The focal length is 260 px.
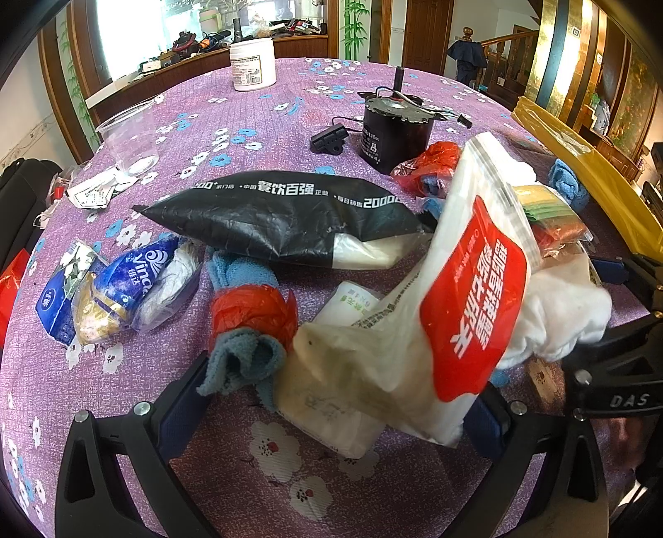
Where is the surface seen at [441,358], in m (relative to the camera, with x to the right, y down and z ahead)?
(0.030, 0.021, 0.061)

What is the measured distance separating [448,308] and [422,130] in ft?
0.52

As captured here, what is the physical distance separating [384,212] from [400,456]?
10.3 centimetres

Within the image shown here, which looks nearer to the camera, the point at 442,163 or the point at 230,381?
the point at 230,381

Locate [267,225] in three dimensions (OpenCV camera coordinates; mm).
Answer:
(-25, -21, 97)

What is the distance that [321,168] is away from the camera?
195 mm

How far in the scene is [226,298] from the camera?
89mm

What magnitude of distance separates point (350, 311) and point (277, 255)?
40 mm

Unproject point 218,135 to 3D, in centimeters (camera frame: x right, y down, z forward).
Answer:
(-13.3, -16.9, 24.7)

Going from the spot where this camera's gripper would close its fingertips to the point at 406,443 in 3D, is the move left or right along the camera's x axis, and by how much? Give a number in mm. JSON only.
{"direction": "right", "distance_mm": 33}

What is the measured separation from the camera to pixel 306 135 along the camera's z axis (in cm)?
23.0

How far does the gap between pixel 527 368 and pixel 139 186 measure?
35.7cm

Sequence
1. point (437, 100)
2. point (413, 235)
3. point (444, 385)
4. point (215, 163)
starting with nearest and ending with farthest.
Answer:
1. point (444, 385)
2. point (413, 235)
3. point (215, 163)
4. point (437, 100)

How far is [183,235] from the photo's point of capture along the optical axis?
4.07 inches

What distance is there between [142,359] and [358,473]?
0.12 metres

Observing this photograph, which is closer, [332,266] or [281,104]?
[332,266]

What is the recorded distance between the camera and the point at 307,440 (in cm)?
9.0

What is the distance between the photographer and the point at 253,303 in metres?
0.09

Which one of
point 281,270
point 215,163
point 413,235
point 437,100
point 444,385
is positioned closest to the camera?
point 444,385

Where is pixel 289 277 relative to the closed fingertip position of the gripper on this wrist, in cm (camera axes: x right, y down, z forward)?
(-2.2, -3.5, 0.5)

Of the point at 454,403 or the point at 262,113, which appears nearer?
the point at 454,403

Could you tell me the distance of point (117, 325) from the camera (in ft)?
0.30

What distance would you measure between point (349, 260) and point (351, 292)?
0.02 m

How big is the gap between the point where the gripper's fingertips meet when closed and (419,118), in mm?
171

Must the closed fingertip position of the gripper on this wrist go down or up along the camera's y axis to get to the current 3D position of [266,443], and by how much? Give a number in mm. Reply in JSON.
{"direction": "down", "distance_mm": 34}

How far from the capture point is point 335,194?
0.329 feet

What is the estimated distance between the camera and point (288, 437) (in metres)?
0.09
